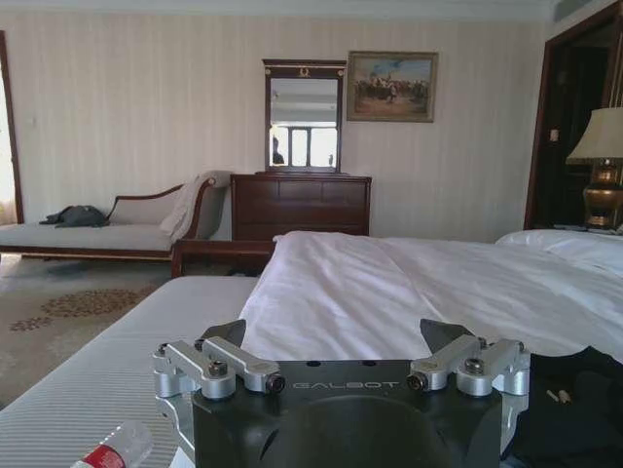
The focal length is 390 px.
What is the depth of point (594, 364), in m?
0.519
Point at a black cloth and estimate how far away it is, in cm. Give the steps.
Position in the image: (74, 216)
Edge pixels: (46, 216), (105, 216)
Span in the image = 105 − 46 = 59 px
Physical span ≈ 52.6 cm
Distance from the camera = focal length × physical span ÷ span in the image = 390 × 52.6 ÷ 59 = 347.7 cm
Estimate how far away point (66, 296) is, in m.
2.675
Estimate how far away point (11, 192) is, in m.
4.008
